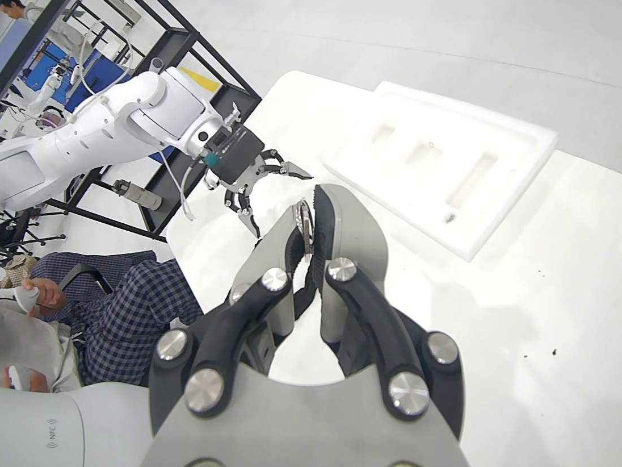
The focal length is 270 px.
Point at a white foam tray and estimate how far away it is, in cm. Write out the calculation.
Location: (450, 166)
Opposite edges: (399, 216), (472, 104)
Span in pixels = √((472 - 399)² + (216 - 104)²) = 134 px
Real span ≈ 21.1 cm
Distance = focal length × real span / span in pixels = 270 × 21.1 / 134 = 42.5 cm
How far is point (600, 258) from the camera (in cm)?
29.9
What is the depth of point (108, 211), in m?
2.468
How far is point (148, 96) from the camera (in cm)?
35.2
